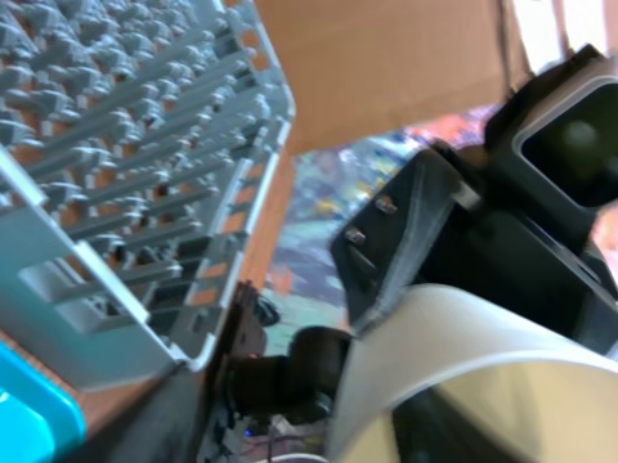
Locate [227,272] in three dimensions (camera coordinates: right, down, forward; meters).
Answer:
(-0.071, 0.035, 0.360)

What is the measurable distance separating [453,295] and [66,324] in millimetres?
245

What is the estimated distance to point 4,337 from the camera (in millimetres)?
269

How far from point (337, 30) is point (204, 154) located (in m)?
0.38

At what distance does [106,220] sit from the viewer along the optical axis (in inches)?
11.57

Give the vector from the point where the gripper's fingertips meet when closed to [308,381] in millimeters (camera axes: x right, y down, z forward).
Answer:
(3, 106, 294)

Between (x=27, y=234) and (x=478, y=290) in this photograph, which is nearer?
(x=478, y=290)

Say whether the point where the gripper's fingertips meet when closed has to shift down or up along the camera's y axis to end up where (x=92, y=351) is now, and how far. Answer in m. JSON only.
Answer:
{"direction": "down", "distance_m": 0.048}

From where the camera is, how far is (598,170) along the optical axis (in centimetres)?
15.7

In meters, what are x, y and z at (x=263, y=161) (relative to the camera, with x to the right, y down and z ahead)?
(-0.056, -0.085, 0.508)

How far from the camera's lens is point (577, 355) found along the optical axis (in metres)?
0.09

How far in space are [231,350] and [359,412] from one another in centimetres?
40.8

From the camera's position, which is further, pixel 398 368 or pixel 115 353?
pixel 115 353

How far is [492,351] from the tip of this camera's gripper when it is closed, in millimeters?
43

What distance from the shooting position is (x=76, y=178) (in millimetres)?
346

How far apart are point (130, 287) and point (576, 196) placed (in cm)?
33.1

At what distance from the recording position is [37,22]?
332 mm

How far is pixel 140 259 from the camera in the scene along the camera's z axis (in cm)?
38.6

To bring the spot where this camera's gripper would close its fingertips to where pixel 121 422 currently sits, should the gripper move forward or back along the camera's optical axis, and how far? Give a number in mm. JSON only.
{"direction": "back", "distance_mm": 32}

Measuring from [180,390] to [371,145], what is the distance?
80.0cm

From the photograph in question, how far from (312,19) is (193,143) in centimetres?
35.5

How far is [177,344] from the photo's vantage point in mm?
310

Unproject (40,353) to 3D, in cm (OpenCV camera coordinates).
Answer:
(-18.7, 8.5, 28.2)

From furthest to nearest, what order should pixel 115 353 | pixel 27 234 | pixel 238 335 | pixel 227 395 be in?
pixel 238 335 > pixel 227 395 > pixel 115 353 > pixel 27 234

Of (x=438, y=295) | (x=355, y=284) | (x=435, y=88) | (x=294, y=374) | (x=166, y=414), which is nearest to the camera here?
(x=166, y=414)

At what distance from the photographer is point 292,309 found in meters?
1.12

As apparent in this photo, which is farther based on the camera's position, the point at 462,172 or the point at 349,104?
the point at 349,104
